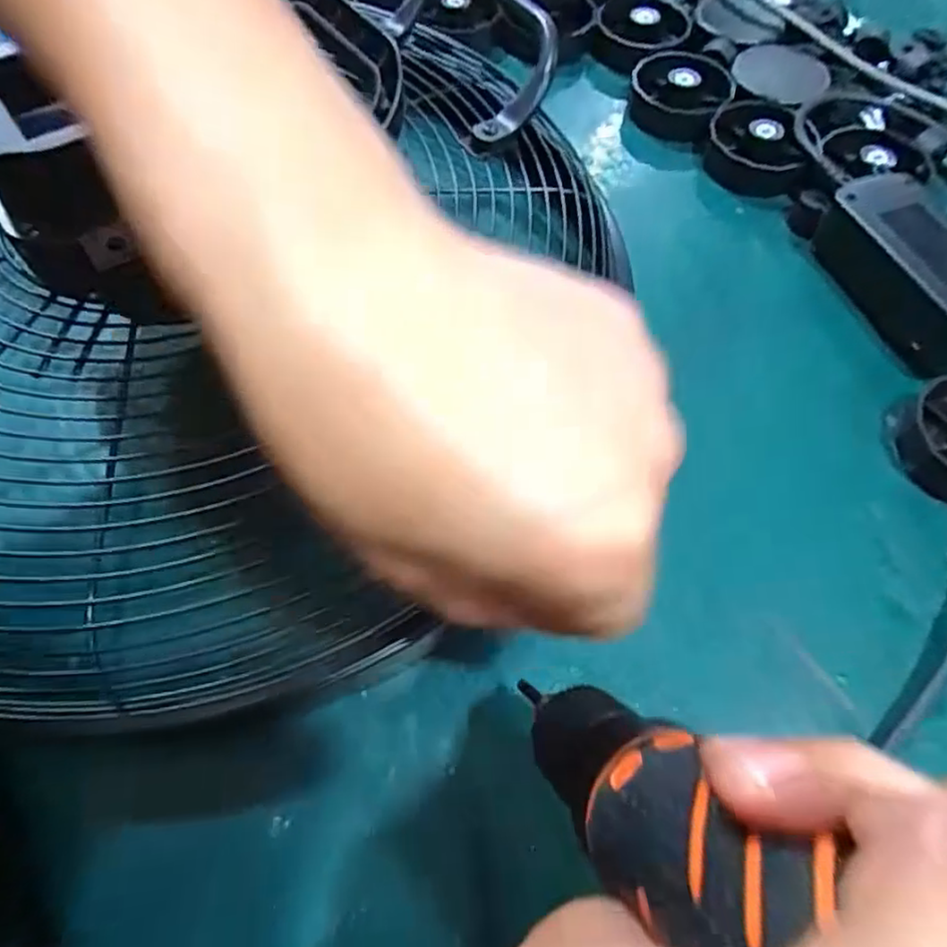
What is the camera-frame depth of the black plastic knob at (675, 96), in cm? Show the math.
Edge pixels: (628, 95), (733, 95)
Physical span parallel to the image plane ≈ 7.2 cm
Span in the image = 733 - 628 = 105 px
Focal length ≈ 640 px
Distance from the camera = focal length * physical span / span in the image = 640 * 7.2 / 105 = 43.9 cm
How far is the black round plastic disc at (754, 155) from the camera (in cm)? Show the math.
Edge pixels: (702, 157), (806, 157)
Physical span parallel to the image plane ≈ 6.8 cm
Span in the image = 806 - 702 = 104 px
Distance from the camera = focal length * physical span / span in the image = 640 * 6.8 / 104 = 41.8 cm
